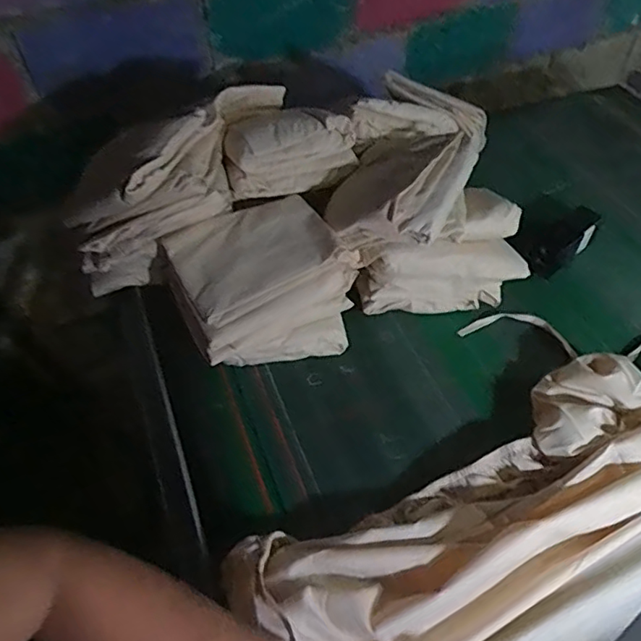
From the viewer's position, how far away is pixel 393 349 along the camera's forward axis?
844 millimetres

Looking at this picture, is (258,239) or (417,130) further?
(417,130)

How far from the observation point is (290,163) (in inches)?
35.19

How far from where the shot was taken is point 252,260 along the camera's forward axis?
0.821m

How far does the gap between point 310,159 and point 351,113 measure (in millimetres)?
131

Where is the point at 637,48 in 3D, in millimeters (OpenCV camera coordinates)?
(1168, -1000, 2056)

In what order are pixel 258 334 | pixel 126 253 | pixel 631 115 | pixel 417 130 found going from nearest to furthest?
pixel 258 334 → pixel 126 253 → pixel 417 130 → pixel 631 115

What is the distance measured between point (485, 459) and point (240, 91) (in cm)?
69.2

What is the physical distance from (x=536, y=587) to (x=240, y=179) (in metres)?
0.688

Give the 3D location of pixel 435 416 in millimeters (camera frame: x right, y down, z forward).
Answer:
(160, 134, 778)

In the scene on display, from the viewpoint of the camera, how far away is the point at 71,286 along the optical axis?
148.5 centimetres

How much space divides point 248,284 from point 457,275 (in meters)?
0.319

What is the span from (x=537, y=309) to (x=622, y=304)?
0.140 metres

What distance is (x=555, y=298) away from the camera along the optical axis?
921 millimetres

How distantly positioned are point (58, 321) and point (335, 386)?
3.634 feet

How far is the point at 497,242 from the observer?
873 mm

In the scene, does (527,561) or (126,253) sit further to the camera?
(126,253)

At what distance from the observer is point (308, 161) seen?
897 millimetres

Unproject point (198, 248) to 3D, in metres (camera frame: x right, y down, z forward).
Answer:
(-0.183, -0.108, 0.838)

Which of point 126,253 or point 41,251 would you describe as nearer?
point 126,253

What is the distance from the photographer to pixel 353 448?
30.09 inches

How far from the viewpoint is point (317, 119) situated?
0.918 metres

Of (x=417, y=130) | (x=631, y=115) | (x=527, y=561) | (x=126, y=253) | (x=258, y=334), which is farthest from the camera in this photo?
(x=631, y=115)
